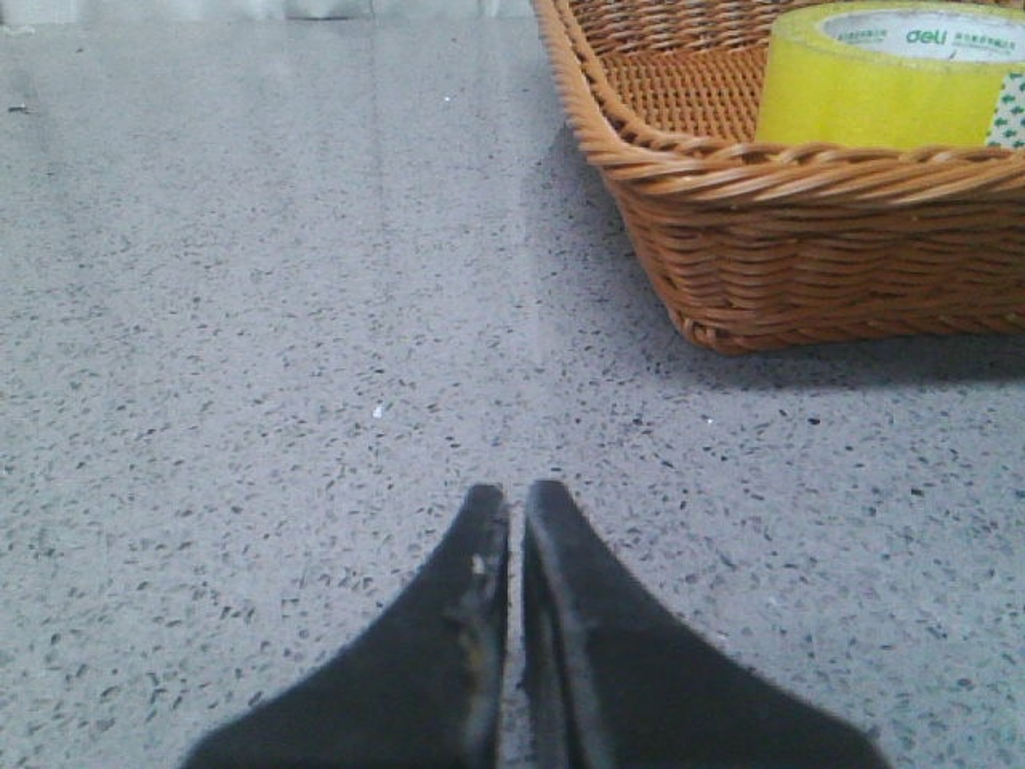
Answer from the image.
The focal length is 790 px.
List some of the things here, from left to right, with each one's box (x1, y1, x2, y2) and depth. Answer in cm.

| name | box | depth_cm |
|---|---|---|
| brown wicker basket | [535, 0, 1025, 352] | 18.9 |
| yellow tape roll | [756, 2, 1025, 149] | 23.5 |

